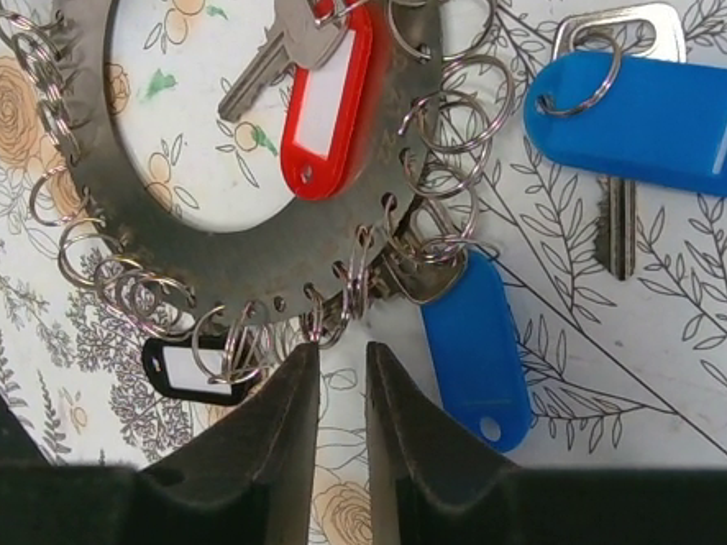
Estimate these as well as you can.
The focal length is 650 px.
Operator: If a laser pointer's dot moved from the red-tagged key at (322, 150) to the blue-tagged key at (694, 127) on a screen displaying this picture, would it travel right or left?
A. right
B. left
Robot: A
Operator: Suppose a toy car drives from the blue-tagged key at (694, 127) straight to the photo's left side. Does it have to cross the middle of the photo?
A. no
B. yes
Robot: B
